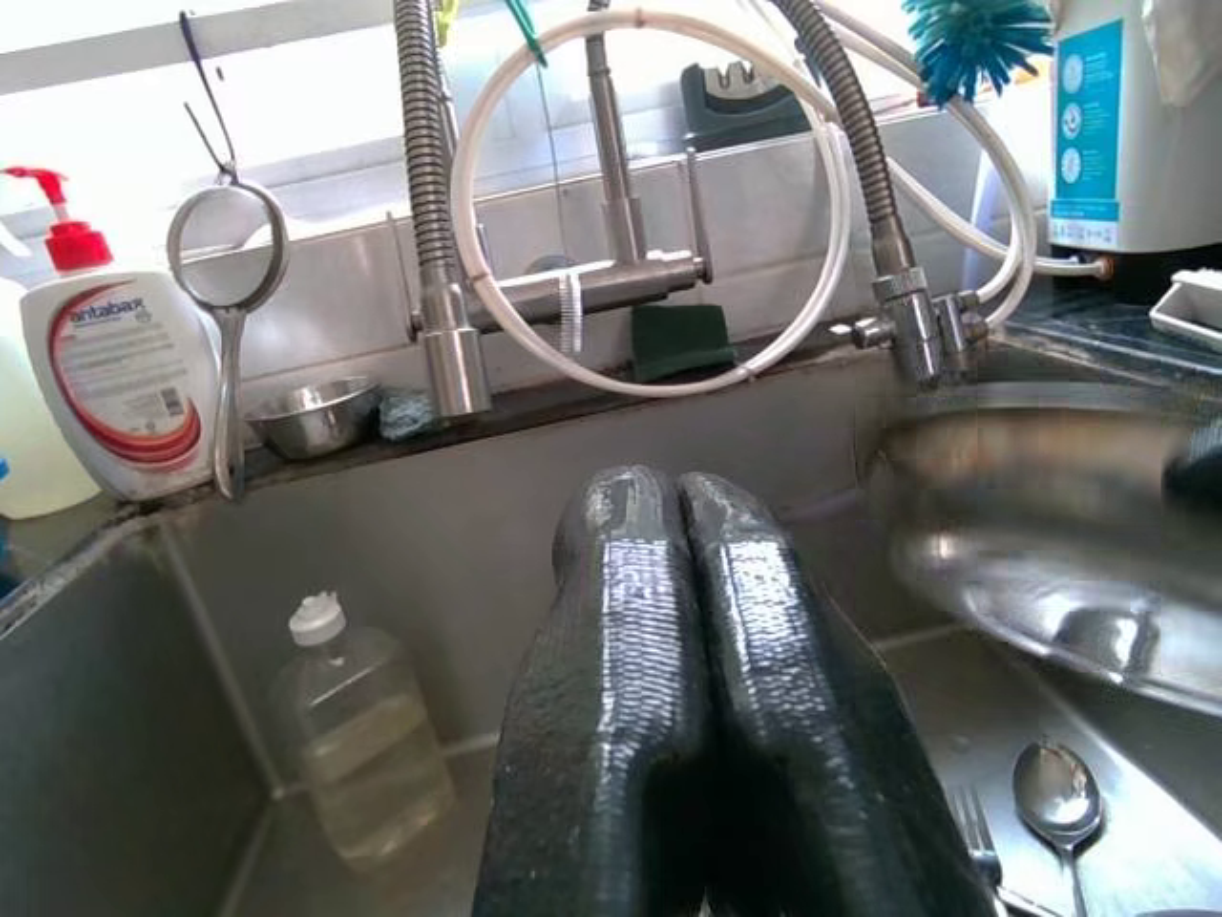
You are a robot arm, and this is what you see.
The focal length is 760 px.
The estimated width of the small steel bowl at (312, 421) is 7.3 centimeters.
